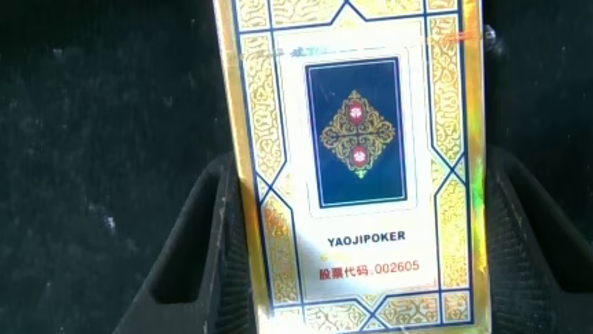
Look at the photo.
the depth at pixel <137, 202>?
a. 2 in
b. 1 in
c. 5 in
c. 5 in
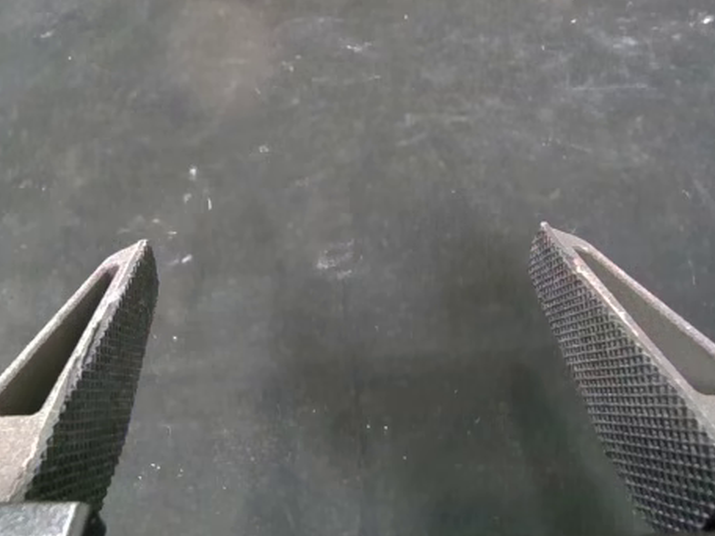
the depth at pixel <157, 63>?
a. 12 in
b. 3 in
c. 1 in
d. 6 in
a. 12 in
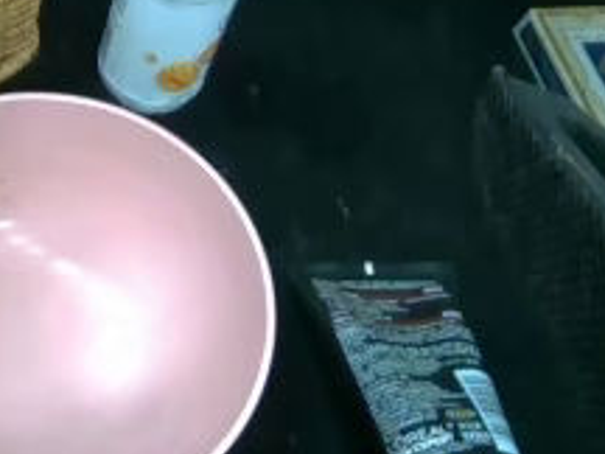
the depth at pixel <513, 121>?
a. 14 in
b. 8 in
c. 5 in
c. 5 in
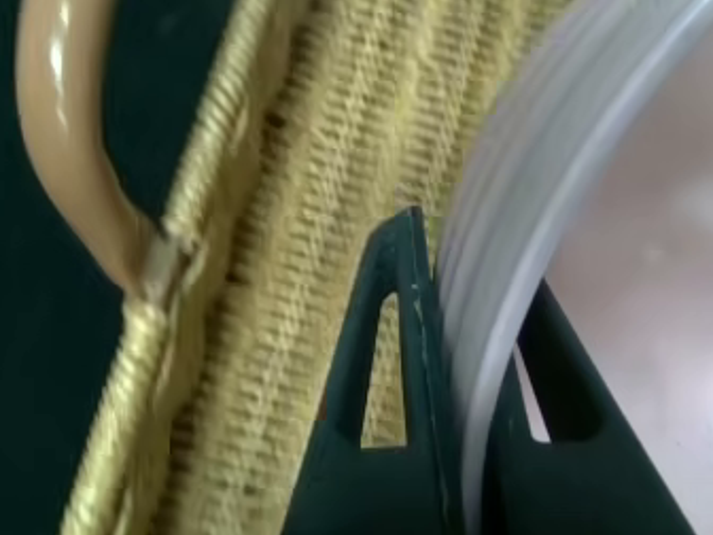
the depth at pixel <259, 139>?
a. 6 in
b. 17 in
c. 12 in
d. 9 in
d. 9 in
